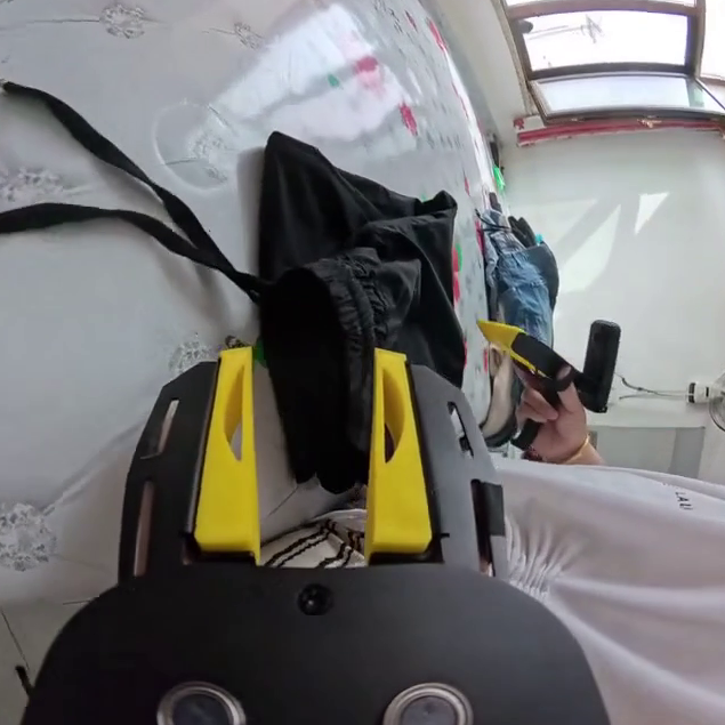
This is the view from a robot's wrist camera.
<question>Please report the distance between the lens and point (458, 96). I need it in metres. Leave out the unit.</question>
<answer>1.065</answer>
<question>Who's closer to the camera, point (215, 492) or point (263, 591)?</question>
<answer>point (263, 591)</answer>
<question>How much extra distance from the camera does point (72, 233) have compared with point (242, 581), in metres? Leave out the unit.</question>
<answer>0.043</answer>
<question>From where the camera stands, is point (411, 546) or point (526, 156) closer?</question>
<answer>point (411, 546)</answer>
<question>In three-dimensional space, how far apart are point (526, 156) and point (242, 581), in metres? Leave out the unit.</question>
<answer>3.049</answer>
